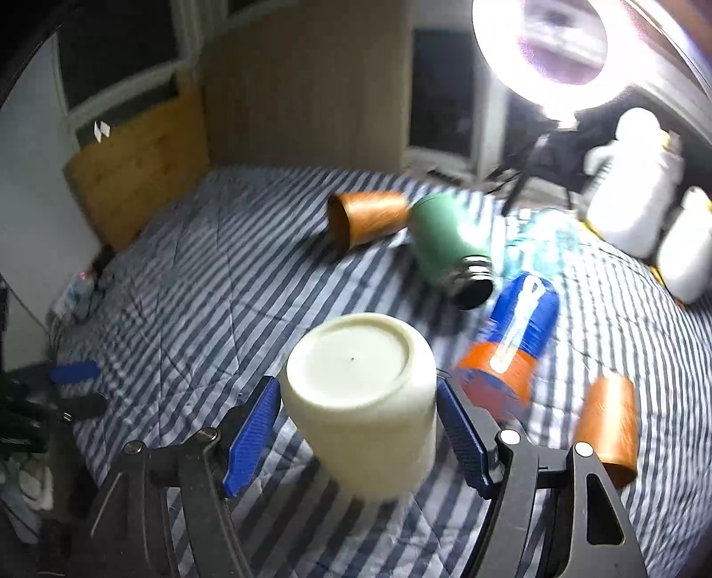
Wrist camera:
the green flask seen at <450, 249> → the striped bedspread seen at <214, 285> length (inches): 11.4
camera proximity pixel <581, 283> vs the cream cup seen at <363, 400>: cream cup seen at <363, 400>
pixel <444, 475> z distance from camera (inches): 6.9
